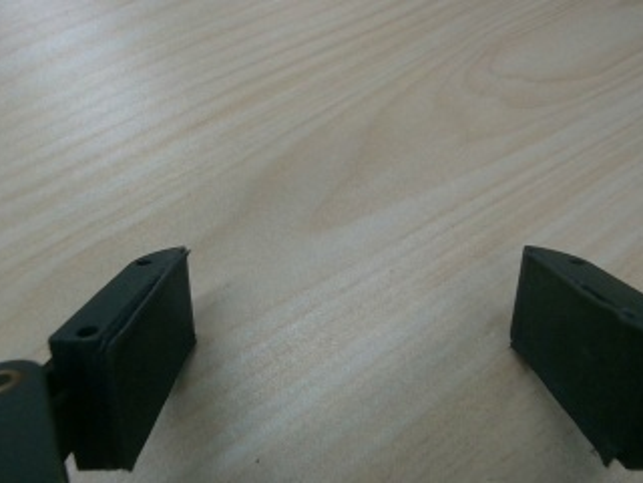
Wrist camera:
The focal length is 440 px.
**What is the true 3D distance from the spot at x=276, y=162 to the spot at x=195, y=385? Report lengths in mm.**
67 mm

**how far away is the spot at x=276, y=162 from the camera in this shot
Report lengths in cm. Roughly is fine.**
13 cm

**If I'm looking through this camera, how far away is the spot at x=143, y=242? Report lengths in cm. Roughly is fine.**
12 cm

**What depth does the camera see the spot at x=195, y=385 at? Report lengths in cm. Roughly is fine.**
10 cm

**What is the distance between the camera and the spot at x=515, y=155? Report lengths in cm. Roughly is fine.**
13 cm

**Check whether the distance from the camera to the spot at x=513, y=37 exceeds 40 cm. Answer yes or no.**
No

